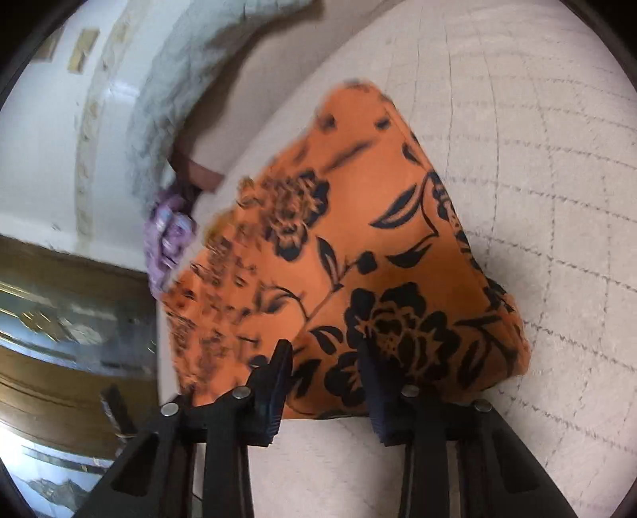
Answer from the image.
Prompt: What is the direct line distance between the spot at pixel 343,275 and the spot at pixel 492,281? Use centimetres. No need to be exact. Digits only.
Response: 8

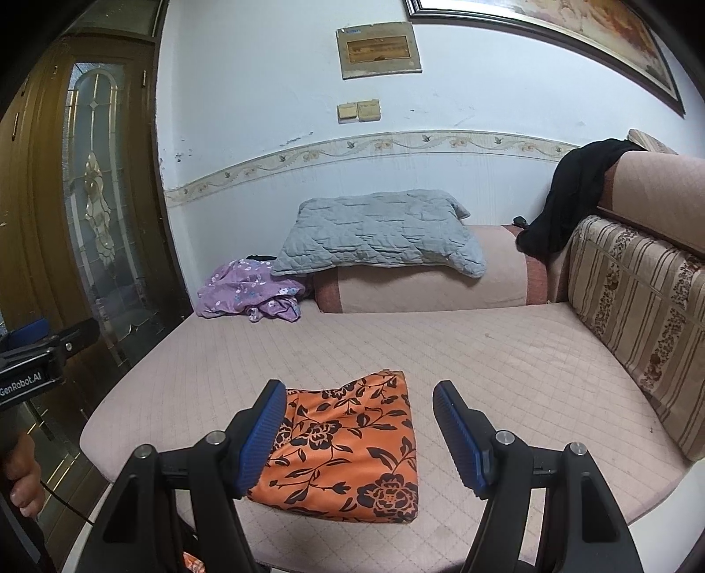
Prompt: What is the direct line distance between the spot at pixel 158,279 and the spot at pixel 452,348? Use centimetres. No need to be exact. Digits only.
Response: 133

